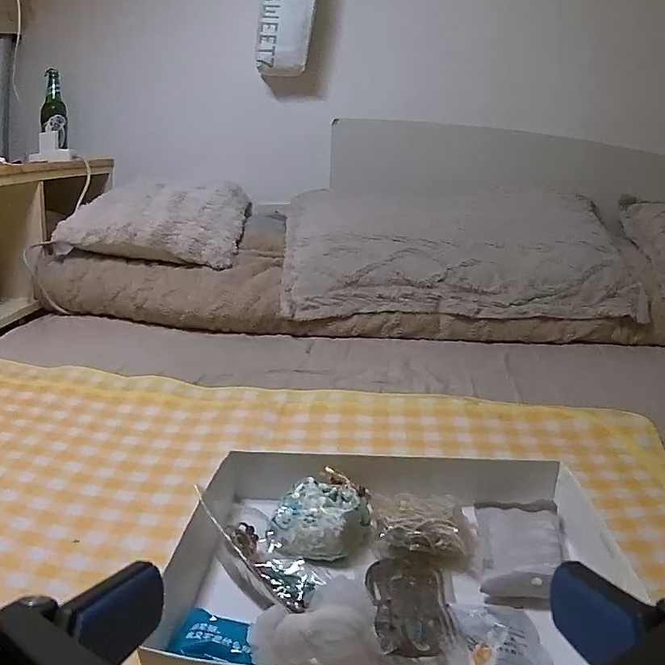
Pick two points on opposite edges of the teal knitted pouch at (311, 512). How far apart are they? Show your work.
Actual size ≈ 8.2 cm
Edge pixels: (275, 505), (372, 525)
Size in the image = √((372 - 275)² + (525 - 505)²) = 99 px
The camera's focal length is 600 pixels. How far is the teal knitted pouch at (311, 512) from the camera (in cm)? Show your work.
Distance = focal length · actual size / size in the image = 600 · 8.2 / 99 = 49.7 cm
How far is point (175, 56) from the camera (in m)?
1.237
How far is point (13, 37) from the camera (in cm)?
116.1
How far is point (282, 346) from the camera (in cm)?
102.6
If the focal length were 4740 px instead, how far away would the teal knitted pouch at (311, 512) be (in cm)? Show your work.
Distance = focal length · actual size / size in the image = 4740 · 8.2 / 99 = 392.6 cm
